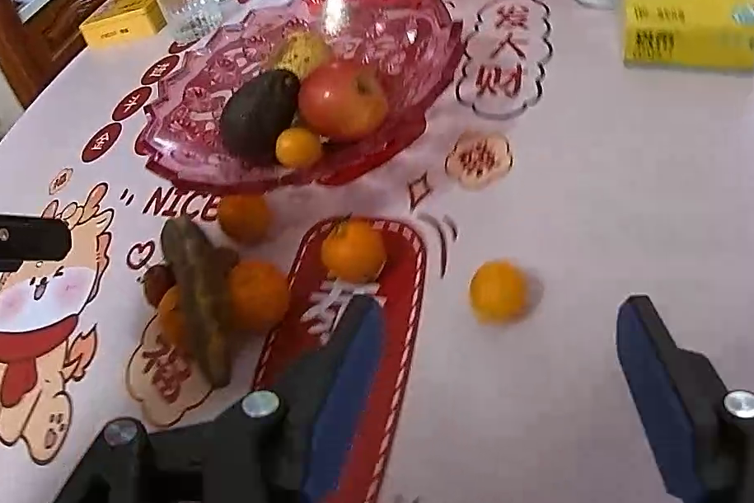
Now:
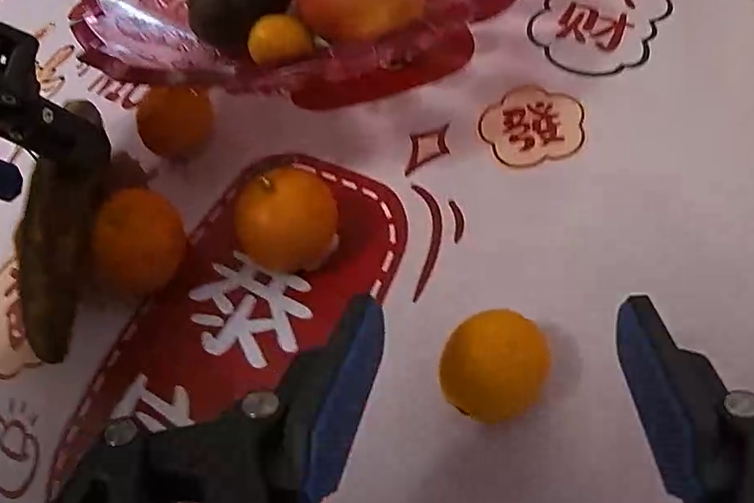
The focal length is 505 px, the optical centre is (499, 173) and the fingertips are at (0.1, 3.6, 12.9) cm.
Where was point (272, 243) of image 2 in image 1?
[351, 266]
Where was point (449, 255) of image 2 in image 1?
[454, 248]
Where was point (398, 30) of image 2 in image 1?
[381, 123]
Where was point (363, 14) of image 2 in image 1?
[353, 117]
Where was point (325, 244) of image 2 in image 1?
[380, 260]
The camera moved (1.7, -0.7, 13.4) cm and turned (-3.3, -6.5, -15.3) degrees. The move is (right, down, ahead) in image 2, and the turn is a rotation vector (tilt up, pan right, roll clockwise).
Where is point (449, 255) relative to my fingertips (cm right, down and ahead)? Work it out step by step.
In image 1: (454, 248)
Lens distortion: small
Without the rotation = (454, 248) rotated by (3.3, 6.5, 15.3) degrees = (497, 212)
Disparity in x = 497 − 449 = 48 px
Pixels from centre = 497 − 499 = -2 px
Depth = (focal length × move right − pixels from centre × move ahead) / disparity = (505 × 1.7 − (-2) × 13.4) / 48 = (858.5 − (-26.8)) / 48 = 885.3 / 48 = 18.4 cm
Right of the camera = (x − centre x) × depth / focal length = (449 − 499) × 18.4 / 505 = -1.8 cm
Down from the camera = (y − centre y) × depth / focal length = (255 − 173) × 18.4 / 505 = 3.0 cm
From the fingertips = (right, down, depth) − fingertips = (-1.8, 3.0, 18.4) − (0.1, 3.6, 12.9) = (-1.9, -0.6, 5.5) cm
Between the fingers? no
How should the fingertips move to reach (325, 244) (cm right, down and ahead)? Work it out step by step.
In image 1: (380, 260)
Lens distortion: small
Without the rotation = (380, 260) rotated by (3.3, 6.5, 15.3) degrees = (425, 203)
Disparity in x = 425 − 325 = 100 px
Pixels from centre = 425 − 499 = -74 px
Depth = (focal length × move right − pixels from centre × move ahead) / disparity = (505 × 1.7 − (-74) × 13.4) / 100 = (858.5 − (-991.6)) / 100 = 1850.1 / 100 = 18.5 cm
Right of the camera ≈ -6.7 cm
Down from the camera ≈ 2.7 cm
From the fingertips = (right, down, depth) − fingertips = (-6.7, 2.7, 18.5) − (0.1, 3.6, 12.9) = (-6.8, -0.9, 5.6) cm
Between the fingers? no
